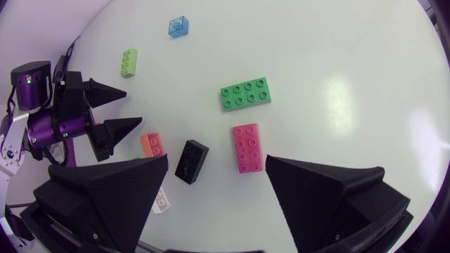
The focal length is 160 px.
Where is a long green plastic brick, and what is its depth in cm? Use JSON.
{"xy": [244, 95], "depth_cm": 20.3}
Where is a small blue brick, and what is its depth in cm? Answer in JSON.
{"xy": [178, 24], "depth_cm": 24.6}
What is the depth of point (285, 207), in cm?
8.1
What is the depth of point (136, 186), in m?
0.068
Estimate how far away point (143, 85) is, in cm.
29.5
